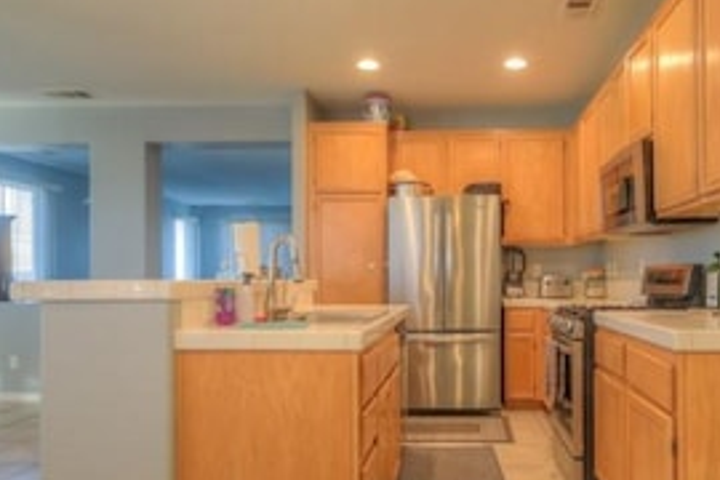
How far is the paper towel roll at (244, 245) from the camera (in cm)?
250.4
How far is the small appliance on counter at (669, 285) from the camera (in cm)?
326.6
